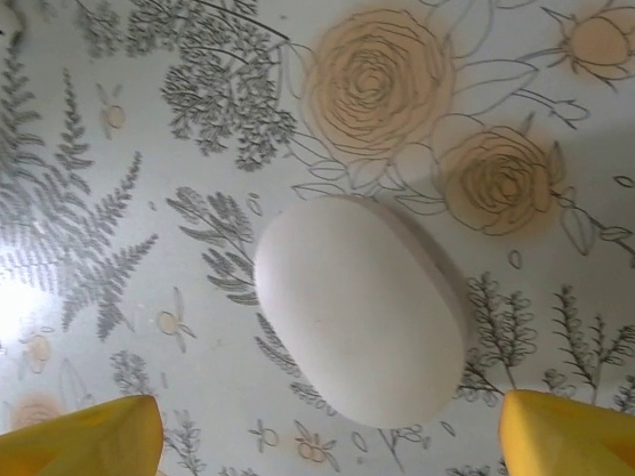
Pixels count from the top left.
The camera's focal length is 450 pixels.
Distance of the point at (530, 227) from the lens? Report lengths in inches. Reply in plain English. Roughly 4.3 in from the viewpoint.
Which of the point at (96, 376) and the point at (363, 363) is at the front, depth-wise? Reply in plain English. Going with the point at (363, 363).
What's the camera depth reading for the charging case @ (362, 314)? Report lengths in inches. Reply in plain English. About 4.4 in from the camera.
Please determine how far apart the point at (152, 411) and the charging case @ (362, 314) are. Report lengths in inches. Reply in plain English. It's about 2.1 in.
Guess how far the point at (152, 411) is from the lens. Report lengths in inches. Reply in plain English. It's 3.6 in away.
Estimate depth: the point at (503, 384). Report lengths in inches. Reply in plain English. It's roughly 4.6 in from the lens.
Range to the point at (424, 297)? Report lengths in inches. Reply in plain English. It's roughly 4.3 in from the lens.
